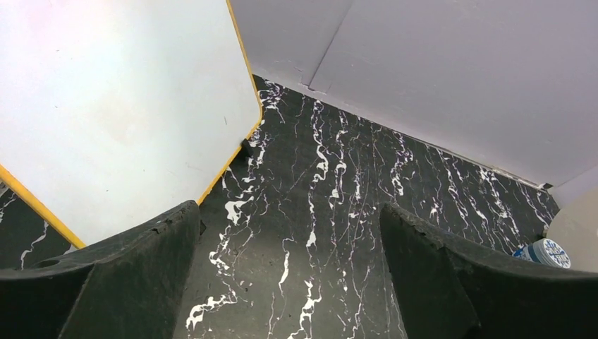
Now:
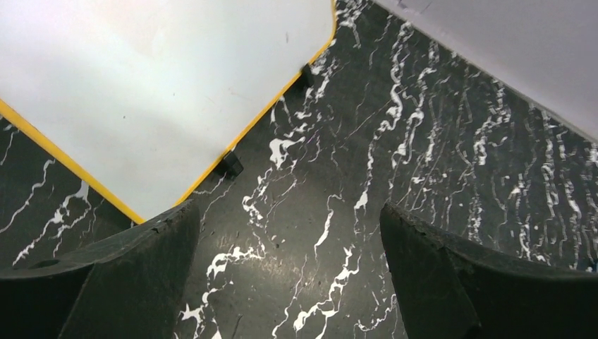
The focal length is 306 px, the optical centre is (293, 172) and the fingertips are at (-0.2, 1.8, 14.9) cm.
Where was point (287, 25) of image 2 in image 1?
[224, 112]
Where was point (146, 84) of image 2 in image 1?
[123, 164]
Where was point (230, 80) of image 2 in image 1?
[186, 156]
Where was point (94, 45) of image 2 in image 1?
[84, 137]
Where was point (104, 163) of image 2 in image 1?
[91, 229]
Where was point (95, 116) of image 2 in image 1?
[85, 190]
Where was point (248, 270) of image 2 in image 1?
[224, 315]
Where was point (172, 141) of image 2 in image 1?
[145, 208]
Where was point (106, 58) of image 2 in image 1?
[93, 146]
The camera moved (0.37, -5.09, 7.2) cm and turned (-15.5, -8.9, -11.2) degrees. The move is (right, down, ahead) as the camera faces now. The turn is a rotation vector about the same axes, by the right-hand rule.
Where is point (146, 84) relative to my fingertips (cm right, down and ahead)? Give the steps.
Match in image 1: (123, 164)
Lens distortion: small
Corrected for the turn = (123, 164) rotated by (15.5, 8.9, 11.2) degrees = (186, 54)
Shift in x = 186 - 146 = 40 px
Pixels from centre = 186 - 293 = -107 px
Depth = (focal length * move right - pixels from centre * move ahead) / shift = (306 * 0.37 - (-107) * 7.2) / 40 = (113.22 - (-770.4)) / 40 = 883.62 / 40 = 22.1 cm
Right of the camera = (x - centre x) * depth / focal length = (146 - 293) * 22.1 / 306 = -10.6 cm
Down from the camera = (y - centre y) * depth / focal length = (84 - 172) * 22.1 / 306 = -6.4 cm
Offset = (right, down, depth) - fingertips = (-10.6, -6.4, 22.1) - (-0.2, 1.8, 14.9) = (-10.4, -8.2, 7.2) cm
If I closed now, would that point be between the fingertips? no
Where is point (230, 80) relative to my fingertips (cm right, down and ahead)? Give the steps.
Match in image 1: (186, 156)
Lens distortion: small
Corrected for the turn = (186, 156) rotated by (15.5, 8.9, 11.2) degrees = (246, 56)
Shift in y = 56 - 80 = -24 px
Pixels from centre = 56 - 172 = -116 px
Depth = (focal length * move down - pixels from centre * move ahead) / shift = (306 * (-5.09) - (-116) * 7.2) / (-24) = (-1557.54 - (-835.2)) / (-24) = -722.34 / (-24) = 30.1 cm
Right of the camera = (x - centre x) * depth / focal length = (230 - 293) * 30.1 / 306 = -6.2 cm
Down from the camera = (y - centre y) * depth / focal length = (80 - 172) * 30.1 / 306 = -9.0 cm
Offset = (right, down, depth) - fingertips = (-6.2, -9.0, 30.1) - (-0.2, 1.8, 14.9) = (-6.0, -10.8, 15.2) cm
If I closed now, would that point be between the fingertips? no
